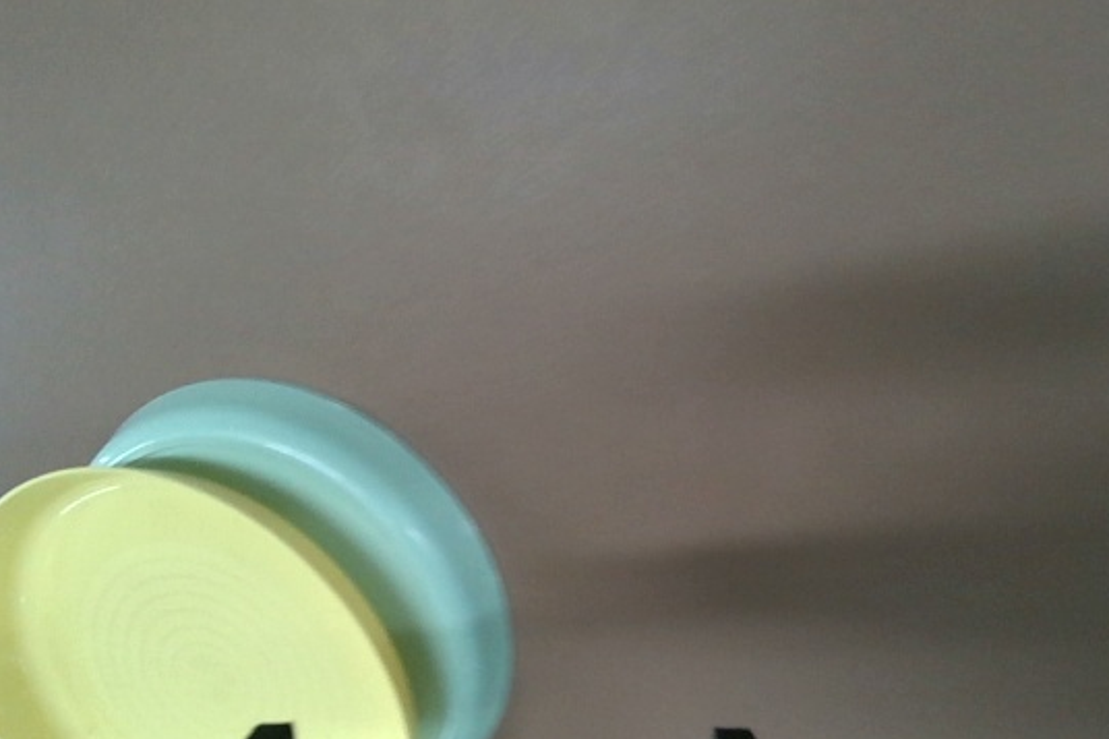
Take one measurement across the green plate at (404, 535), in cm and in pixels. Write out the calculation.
Actual span ≈ 16.2 cm
Edge pixels: (185, 385), (502, 712)
Apparent span = √((502 - 185)² + (712 - 385)²) = 455 px
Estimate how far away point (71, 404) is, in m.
0.300
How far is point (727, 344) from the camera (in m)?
0.230
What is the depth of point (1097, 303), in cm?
20.2
